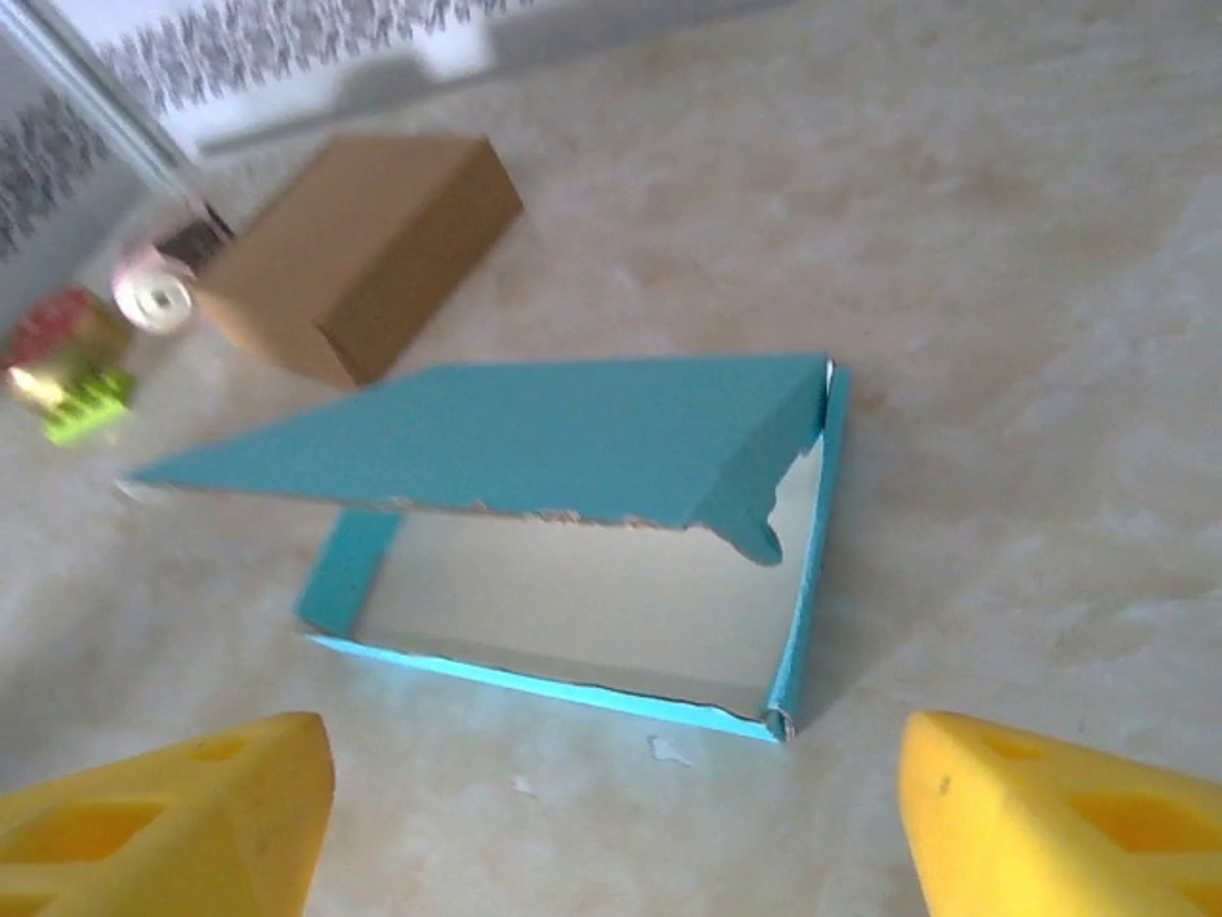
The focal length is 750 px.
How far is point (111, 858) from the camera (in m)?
0.060
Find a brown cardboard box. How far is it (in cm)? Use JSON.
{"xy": [329, 285], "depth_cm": 40.2}
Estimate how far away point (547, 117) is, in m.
0.531
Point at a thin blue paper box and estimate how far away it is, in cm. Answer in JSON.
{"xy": [503, 501], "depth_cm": 18.1}
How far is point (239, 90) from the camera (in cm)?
72.1
